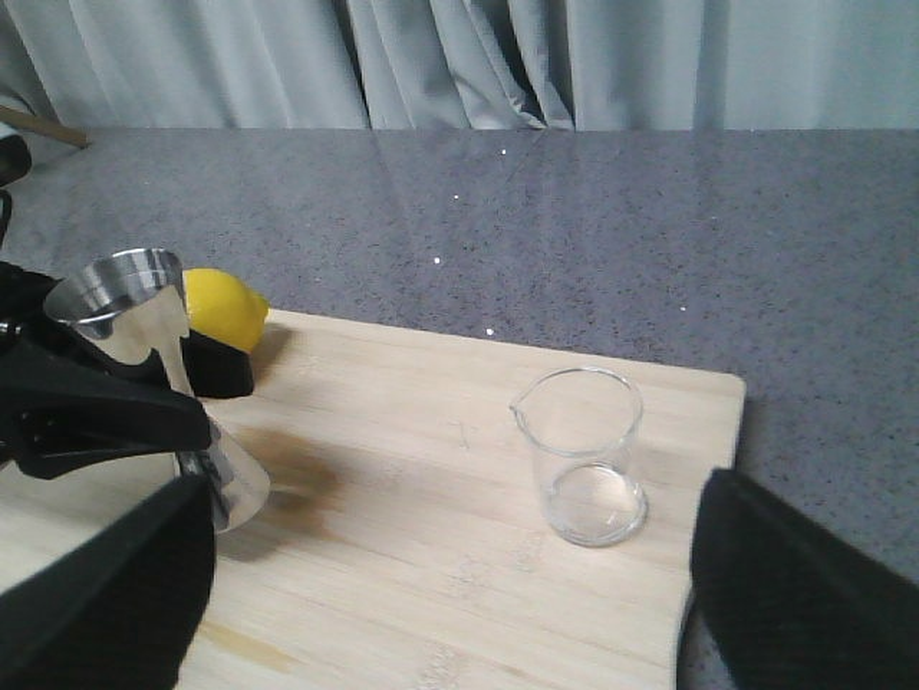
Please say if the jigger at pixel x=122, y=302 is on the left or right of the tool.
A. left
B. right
A. left

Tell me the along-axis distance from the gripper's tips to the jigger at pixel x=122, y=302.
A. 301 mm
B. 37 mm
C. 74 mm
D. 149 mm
D. 149 mm

